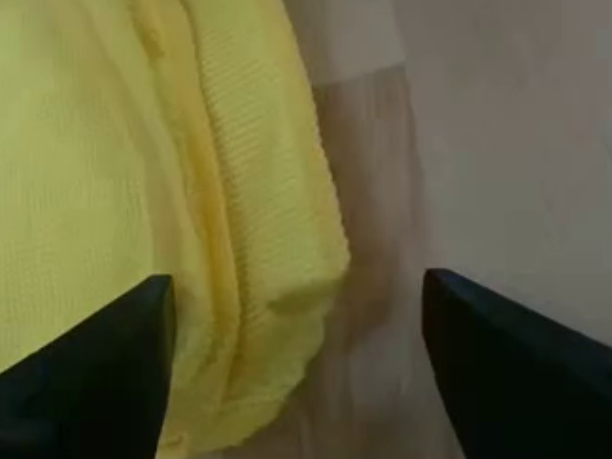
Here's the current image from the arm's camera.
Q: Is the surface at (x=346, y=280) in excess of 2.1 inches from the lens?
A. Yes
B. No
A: A
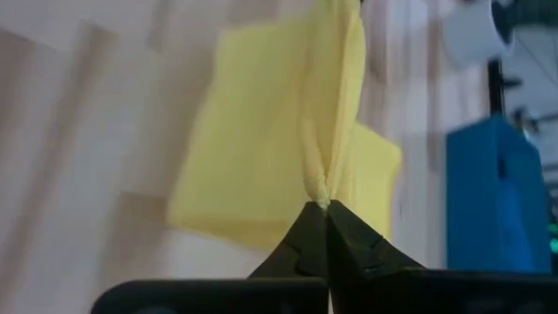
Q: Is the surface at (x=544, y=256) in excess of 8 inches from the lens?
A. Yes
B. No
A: A
